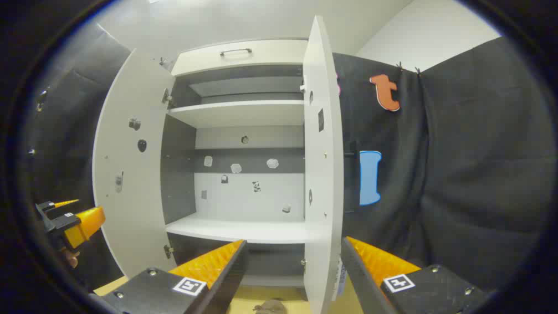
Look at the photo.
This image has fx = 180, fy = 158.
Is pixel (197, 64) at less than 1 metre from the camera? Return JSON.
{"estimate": true}
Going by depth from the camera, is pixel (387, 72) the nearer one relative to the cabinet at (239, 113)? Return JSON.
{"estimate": false}
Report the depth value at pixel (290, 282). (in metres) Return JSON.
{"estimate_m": 0.440}
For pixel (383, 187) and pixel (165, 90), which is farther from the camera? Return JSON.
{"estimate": "pixel (383, 187)"}
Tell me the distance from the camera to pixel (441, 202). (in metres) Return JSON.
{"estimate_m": 0.667}
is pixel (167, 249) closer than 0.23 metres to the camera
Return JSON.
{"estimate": false}
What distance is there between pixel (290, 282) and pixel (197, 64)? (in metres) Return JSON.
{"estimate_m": 0.926}
